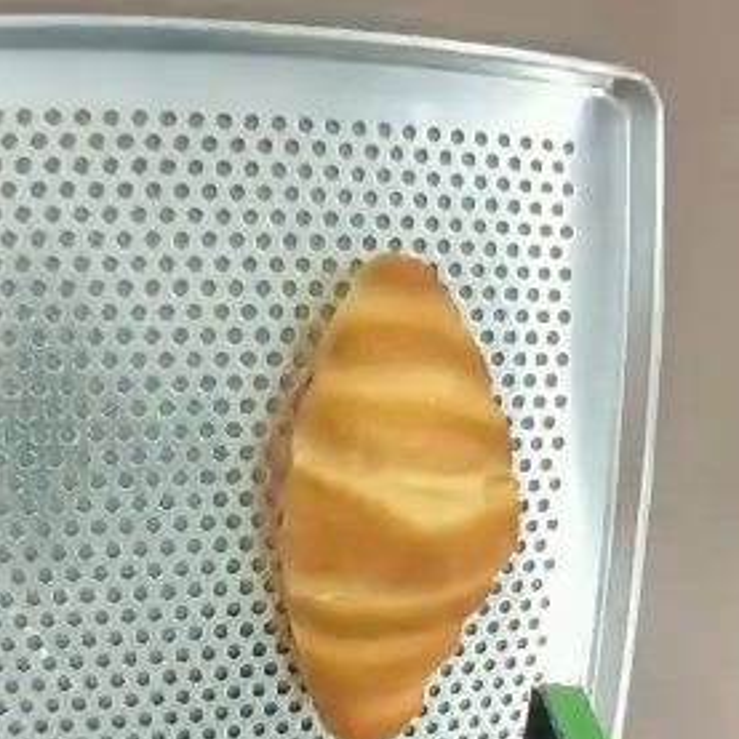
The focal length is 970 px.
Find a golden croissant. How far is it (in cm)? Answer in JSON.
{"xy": [396, 537], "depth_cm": 24.7}
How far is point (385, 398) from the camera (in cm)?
25.1
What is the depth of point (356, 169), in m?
0.28
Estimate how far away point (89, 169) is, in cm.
26.4
